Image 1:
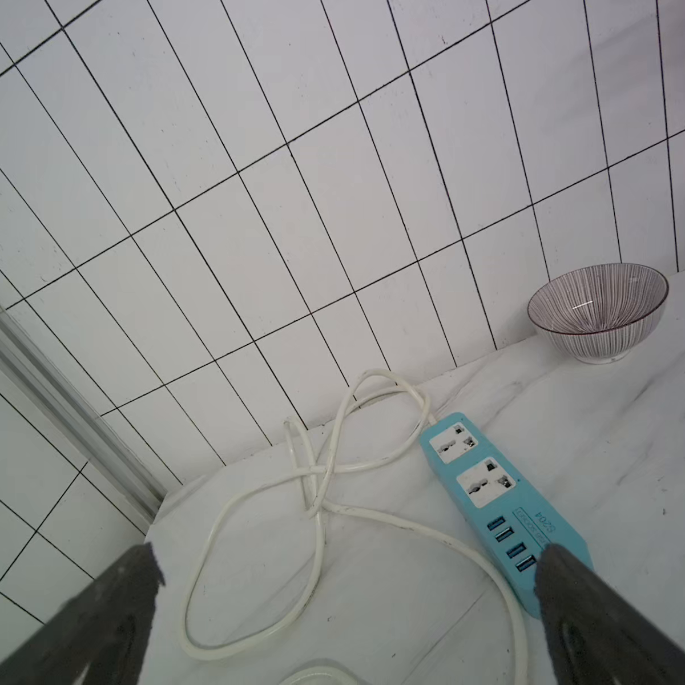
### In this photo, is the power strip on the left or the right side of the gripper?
right

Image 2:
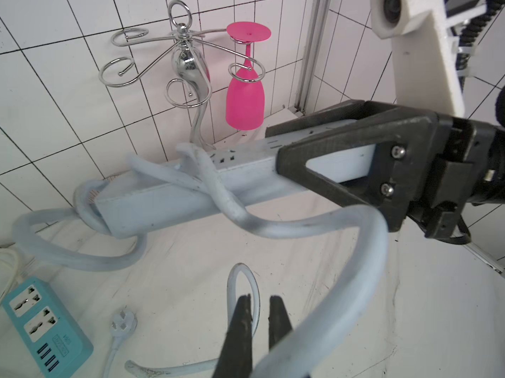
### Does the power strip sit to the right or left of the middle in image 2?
left

